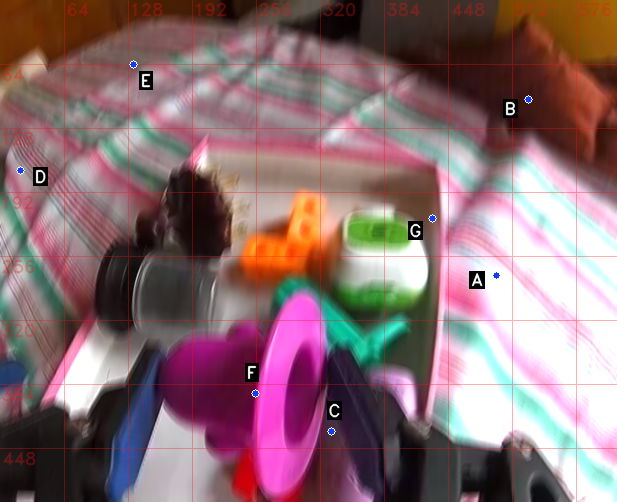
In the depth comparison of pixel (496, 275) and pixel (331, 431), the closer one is pixel (331, 431).
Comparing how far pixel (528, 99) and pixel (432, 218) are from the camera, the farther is pixel (528, 99).
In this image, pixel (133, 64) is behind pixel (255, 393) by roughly forty-four centimetres.
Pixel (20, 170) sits thirty-five centimetres from the camera.
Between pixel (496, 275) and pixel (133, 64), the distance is sixty-one centimetres.
